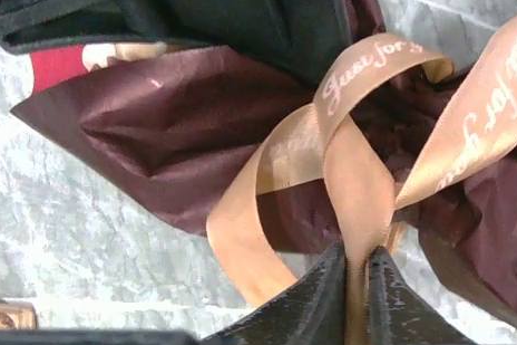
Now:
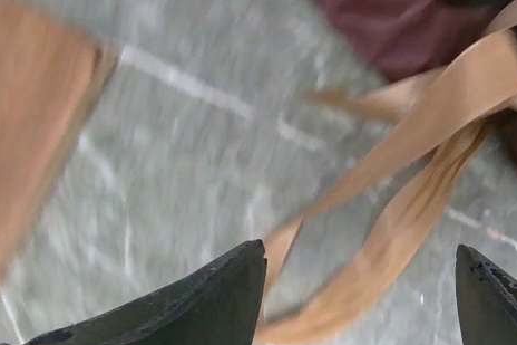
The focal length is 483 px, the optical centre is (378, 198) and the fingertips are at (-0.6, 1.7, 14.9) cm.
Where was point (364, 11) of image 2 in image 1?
[199, 200]
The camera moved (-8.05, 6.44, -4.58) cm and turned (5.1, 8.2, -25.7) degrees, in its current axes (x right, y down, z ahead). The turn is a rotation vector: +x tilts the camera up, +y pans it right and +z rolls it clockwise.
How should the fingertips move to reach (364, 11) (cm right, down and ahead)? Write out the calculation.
Match in image 1: (199, 200)
Lens distortion: small
With the camera's turn undone = (199, 200) rotated by (-5.1, -8.2, 25.7) degrees = (127, 144)
Shift in x = 127 - 364 = -237 px
Pixels from centre = 127 - 378 = -251 px
Depth = (focal length · move right - pixels from centre · move ahead) / shift = (483 · (-8.05) - (-251) · (-4.58)) / (-237) = (-3888.15 - 1149.58) / (-237) = -5037.73 / (-237) = 21.3 cm
Right of the camera = (x - centre x) · depth / focal length = (364 - 378) · 21.3 / 483 = -0.6 cm
Down from the camera = (y - centre y) · depth / focal length = (11 - 198) · 21.3 / 483 = -8.2 cm
From the fingertips = (right, down, depth) - fingertips = (-0.6, -8.2, 21.3) - (-0.6, 1.7, 14.9) = (0.0, -9.9, 6.4) cm
Between the fingers? no
